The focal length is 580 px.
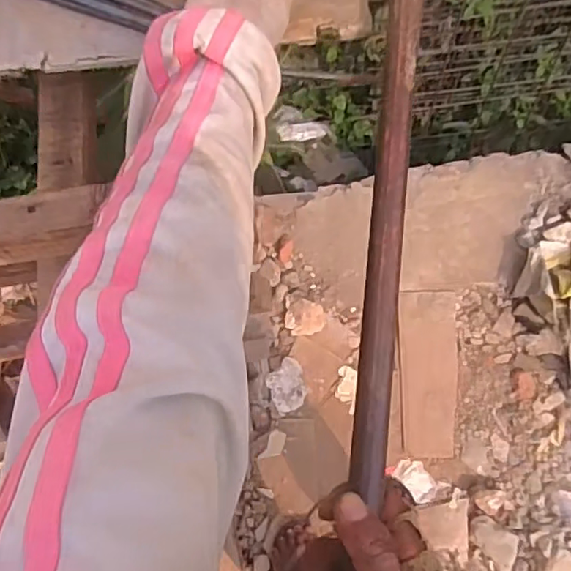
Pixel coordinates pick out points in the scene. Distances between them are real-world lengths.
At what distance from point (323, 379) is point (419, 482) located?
0.330 metres

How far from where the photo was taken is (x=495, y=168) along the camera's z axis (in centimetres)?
157.4

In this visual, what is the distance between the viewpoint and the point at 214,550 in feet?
0.787

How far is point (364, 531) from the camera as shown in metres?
0.297

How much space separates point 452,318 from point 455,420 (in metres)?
0.252

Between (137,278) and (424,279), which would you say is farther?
(424,279)

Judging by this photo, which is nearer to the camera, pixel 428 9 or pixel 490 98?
pixel 428 9

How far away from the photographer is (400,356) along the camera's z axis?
141.5 centimetres

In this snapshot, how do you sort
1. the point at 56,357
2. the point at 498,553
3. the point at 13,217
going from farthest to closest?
1. the point at 498,553
2. the point at 13,217
3. the point at 56,357

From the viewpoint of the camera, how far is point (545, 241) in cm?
150.4

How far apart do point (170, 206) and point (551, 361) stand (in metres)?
1.363

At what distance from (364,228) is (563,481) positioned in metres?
0.763

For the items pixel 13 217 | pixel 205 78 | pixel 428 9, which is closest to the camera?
pixel 205 78

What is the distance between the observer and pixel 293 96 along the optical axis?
2.022 m

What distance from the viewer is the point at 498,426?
4.661ft

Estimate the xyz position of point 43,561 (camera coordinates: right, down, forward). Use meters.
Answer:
(-0.081, 0.092, 0.178)

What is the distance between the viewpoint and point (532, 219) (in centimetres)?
152.6

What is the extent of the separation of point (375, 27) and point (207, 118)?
157.1 centimetres

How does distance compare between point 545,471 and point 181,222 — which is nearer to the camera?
point 181,222

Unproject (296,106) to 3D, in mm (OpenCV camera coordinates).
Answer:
(27, -600, 2030)

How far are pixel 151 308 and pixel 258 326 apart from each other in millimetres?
1086

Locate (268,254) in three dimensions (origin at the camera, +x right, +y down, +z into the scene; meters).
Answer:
(-0.046, -0.072, 1.423)

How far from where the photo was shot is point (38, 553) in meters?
0.179
